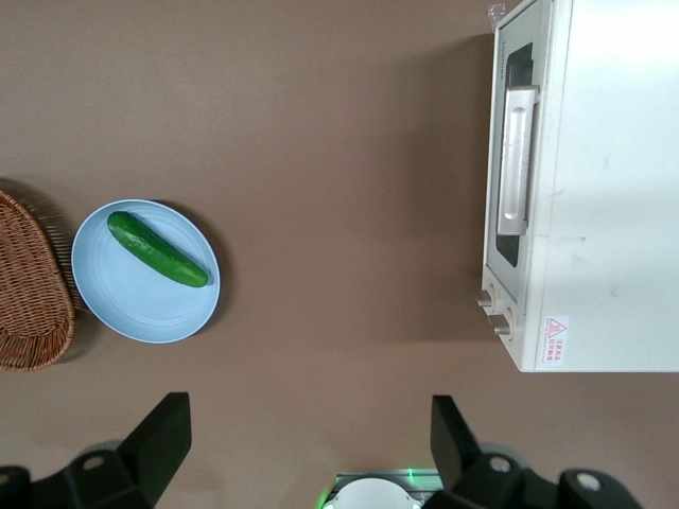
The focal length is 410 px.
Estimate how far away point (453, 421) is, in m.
0.116
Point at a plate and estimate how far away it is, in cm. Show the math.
Position in the image: (142, 304)
Opposite edges: (84, 221), (207, 320)
Size in the image = sqrt((207 - 84)^2 + (320 - 221)^2) = 158 px
True size ≈ 22.7 cm
Depth = focal length * true size / size in the image = 410 * 22.7 / 158 = 58.9 cm
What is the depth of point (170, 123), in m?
0.558
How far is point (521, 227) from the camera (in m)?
0.387
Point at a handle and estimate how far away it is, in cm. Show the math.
Position in the image: (522, 98)
Opposite edges: (510, 234), (522, 86)
Size in the image = sqrt((522 - 510)^2 + (234 - 86)^2) = 148 px
True size ≈ 13.3 cm
Depth = focal length * true size / size in the image = 410 * 13.3 / 148 = 36.8 cm
